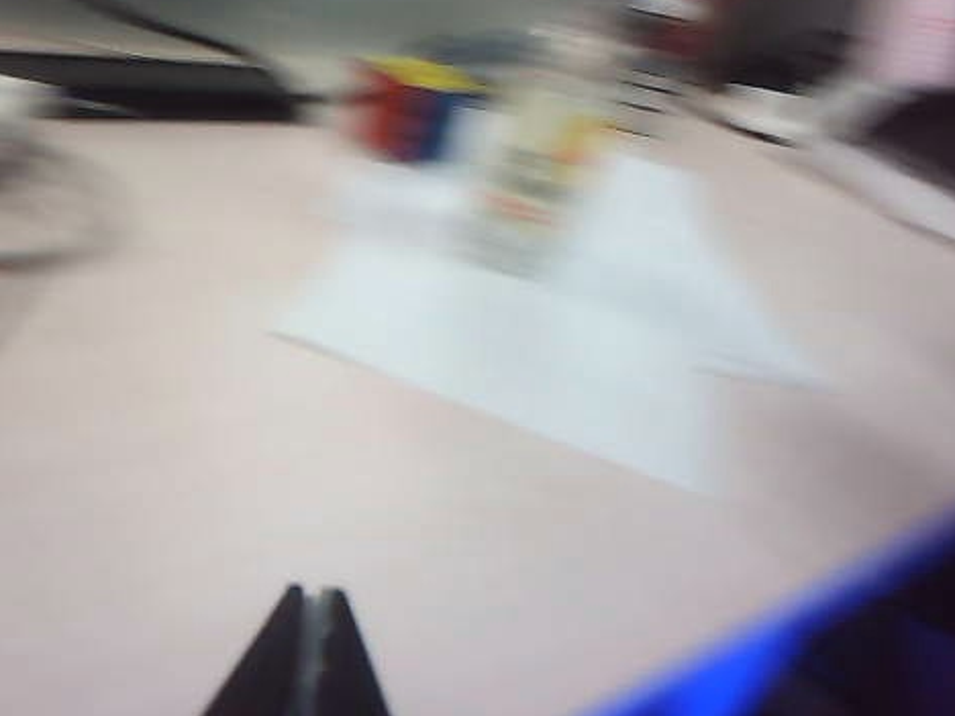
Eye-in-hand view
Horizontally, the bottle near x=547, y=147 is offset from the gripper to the right.
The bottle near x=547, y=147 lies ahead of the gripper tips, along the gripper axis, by 39.6cm.
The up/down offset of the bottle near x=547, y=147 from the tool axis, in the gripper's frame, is 12.2cm down.
